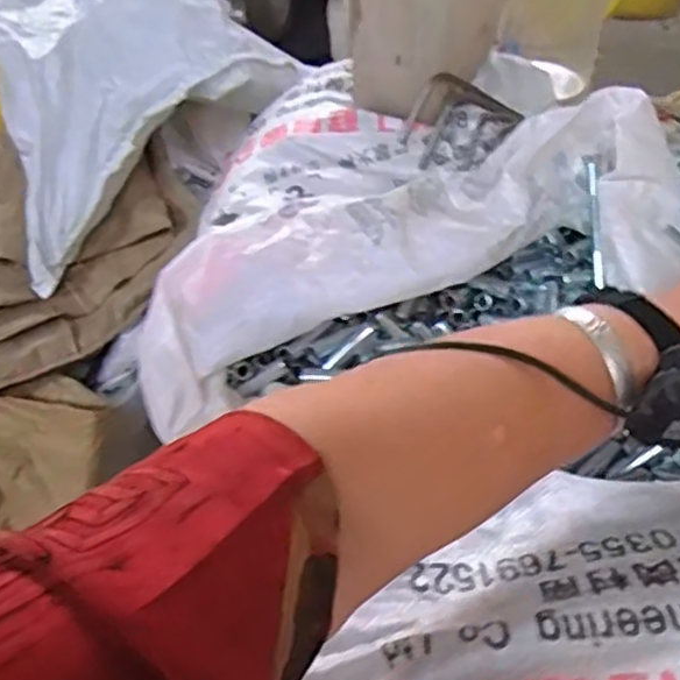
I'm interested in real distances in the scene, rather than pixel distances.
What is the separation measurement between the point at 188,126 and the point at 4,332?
293mm

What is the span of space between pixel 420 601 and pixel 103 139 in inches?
21.13

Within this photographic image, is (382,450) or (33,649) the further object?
(382,450)

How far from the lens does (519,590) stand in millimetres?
339

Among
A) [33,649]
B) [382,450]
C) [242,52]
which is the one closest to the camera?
[33,649]

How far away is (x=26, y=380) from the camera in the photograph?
699 millimetres

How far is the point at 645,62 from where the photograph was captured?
2.129 meters

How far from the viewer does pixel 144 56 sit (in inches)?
27.88

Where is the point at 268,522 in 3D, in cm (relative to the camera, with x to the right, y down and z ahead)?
(-2.2, 5.5, 23.0)

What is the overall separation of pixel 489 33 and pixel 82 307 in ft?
1.502

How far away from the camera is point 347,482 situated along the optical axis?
0.839ft

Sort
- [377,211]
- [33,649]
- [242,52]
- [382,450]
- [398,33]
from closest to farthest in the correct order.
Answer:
[33,649]
[382,450]
[377,211]
[398,33]
[242,52]

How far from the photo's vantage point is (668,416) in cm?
31.3

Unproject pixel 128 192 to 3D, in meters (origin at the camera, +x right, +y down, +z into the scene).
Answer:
(-0.213, -0.148, 0.765)

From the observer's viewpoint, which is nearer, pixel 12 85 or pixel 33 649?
pixel 33 649

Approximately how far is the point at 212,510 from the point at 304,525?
0.102 feet

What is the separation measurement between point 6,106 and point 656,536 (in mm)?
741

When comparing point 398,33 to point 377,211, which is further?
point 398,33

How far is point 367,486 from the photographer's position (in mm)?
259

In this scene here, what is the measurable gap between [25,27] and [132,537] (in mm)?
782

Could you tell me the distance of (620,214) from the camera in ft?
1.632

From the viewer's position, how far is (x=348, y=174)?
1.968 feet

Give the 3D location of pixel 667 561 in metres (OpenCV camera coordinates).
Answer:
(0.136, 0.092, 0.323)
